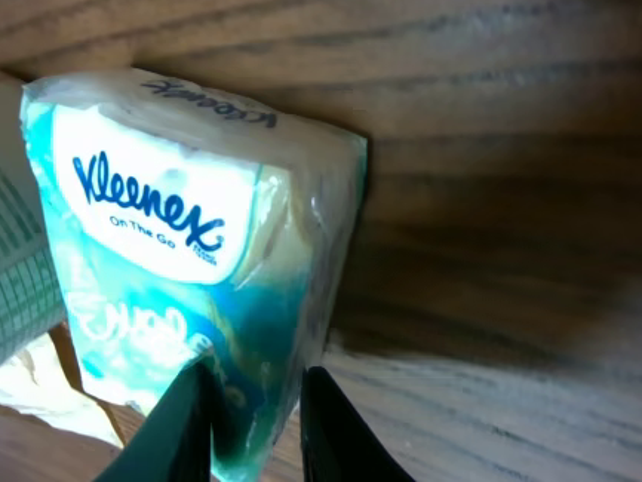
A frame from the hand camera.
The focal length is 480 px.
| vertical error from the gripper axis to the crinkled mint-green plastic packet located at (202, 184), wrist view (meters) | 0.05 up |
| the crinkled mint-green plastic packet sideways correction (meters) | 0.01 to the left |
